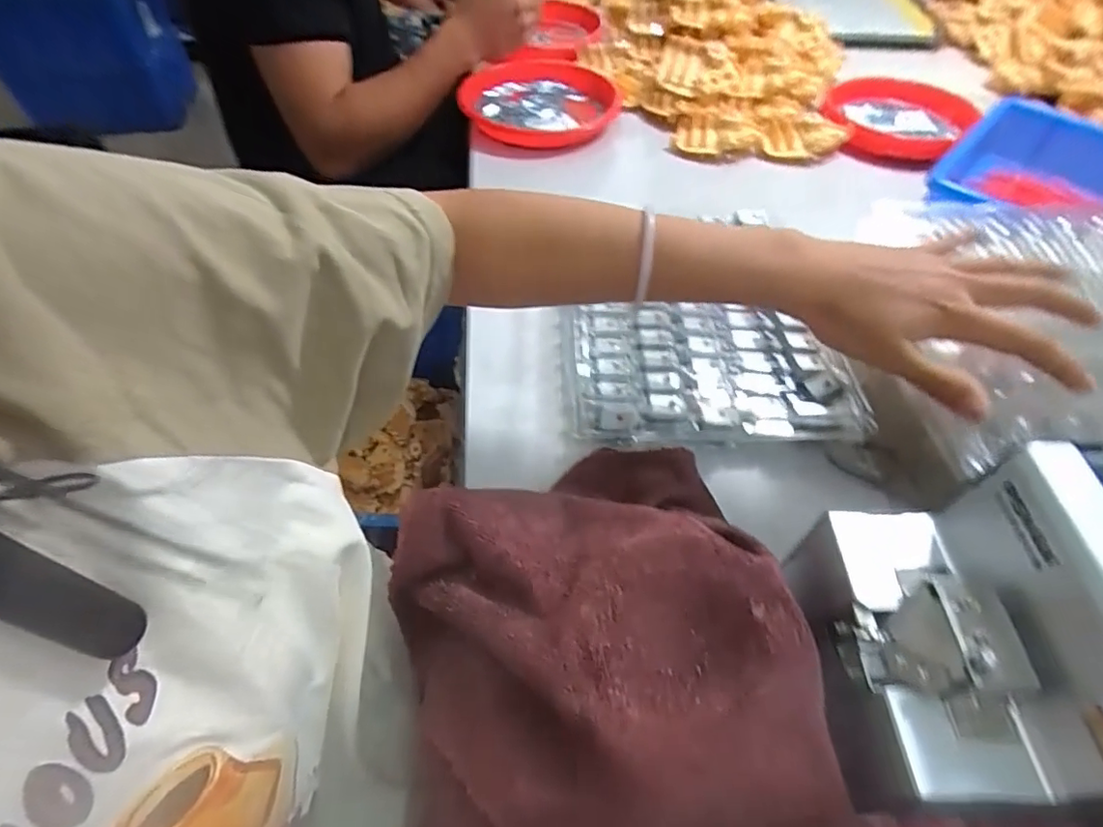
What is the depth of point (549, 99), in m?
0.70
